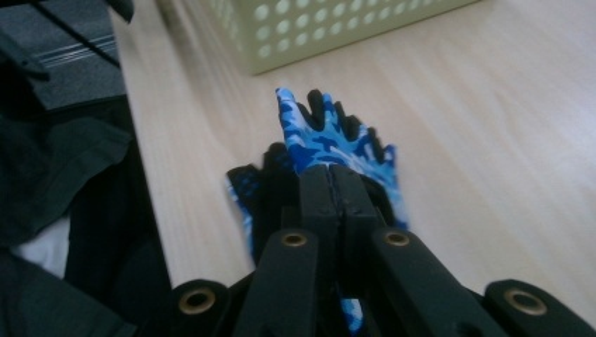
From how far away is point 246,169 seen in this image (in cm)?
18.9

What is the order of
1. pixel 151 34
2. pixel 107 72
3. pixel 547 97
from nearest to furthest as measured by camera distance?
pixel 547 97 → pixel 151 34 → pixel 107 72

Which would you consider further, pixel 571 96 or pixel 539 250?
pixel 571 96

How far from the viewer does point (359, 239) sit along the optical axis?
0.077m

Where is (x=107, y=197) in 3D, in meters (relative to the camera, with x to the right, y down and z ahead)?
(-0.185, 0.028, 0.295)

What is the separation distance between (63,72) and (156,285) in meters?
1.210

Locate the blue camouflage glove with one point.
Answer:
(324, 141)

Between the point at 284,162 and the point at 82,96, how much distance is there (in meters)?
1.177

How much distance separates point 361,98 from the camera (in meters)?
0.232

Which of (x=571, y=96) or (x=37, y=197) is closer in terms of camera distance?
(x=571, y=96)

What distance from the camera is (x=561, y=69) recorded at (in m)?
0.251

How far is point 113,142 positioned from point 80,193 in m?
0.061

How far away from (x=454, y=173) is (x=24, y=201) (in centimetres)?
35.6

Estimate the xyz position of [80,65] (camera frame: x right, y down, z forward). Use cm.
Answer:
(-81.2, -38.7, 113.6)

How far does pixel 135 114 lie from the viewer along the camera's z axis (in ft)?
0.733

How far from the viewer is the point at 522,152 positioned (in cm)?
21.2

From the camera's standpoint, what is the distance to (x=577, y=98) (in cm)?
23.6

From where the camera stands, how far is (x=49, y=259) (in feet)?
0.831
